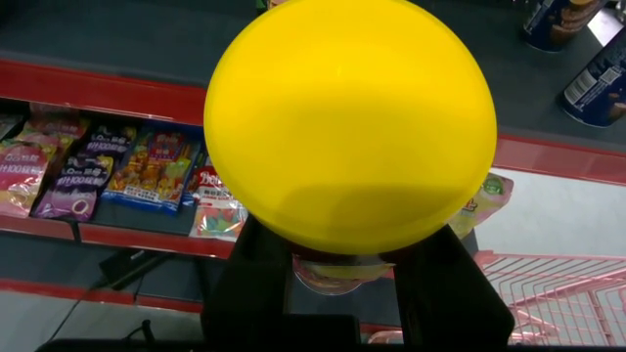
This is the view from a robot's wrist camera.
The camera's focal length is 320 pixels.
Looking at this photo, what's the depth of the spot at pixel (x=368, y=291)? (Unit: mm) 1012 millimeters
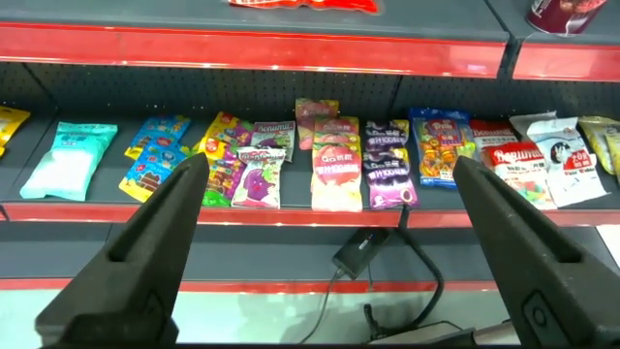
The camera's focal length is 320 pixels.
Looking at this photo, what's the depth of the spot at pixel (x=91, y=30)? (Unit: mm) 350 millimeters
